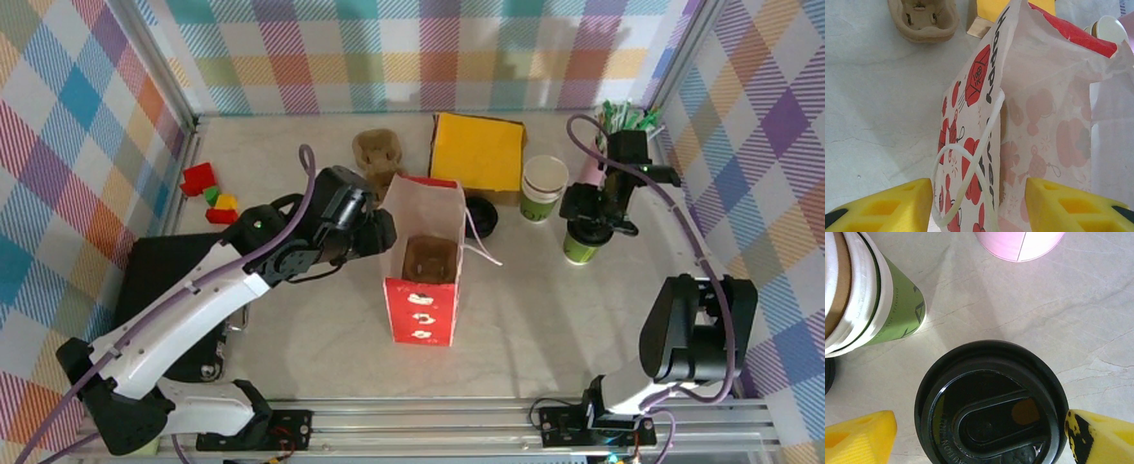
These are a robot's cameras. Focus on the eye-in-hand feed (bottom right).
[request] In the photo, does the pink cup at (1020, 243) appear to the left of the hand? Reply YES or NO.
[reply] NO
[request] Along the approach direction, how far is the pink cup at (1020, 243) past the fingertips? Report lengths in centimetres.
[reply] 12.4 cm
